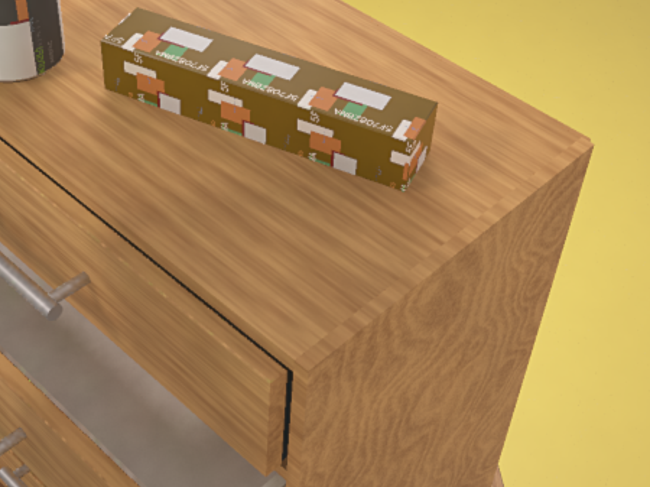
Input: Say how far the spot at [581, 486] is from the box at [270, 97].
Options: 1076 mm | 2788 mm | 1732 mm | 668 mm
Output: 1732 mm
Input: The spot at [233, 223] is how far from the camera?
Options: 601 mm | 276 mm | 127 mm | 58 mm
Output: 601 mm
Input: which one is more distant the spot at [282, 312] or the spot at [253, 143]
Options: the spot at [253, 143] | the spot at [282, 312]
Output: the spot at [253, 143]
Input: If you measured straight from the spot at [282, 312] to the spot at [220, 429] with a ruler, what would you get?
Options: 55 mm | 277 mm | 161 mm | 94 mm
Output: 94 mm
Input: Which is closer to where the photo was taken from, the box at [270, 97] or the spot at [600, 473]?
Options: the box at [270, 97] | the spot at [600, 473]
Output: the box at [270, 97]
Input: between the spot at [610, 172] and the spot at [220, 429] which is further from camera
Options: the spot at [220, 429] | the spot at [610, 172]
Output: the spot at [610, 172]
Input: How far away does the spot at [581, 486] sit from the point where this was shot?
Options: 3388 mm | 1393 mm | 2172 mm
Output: 2172 mm
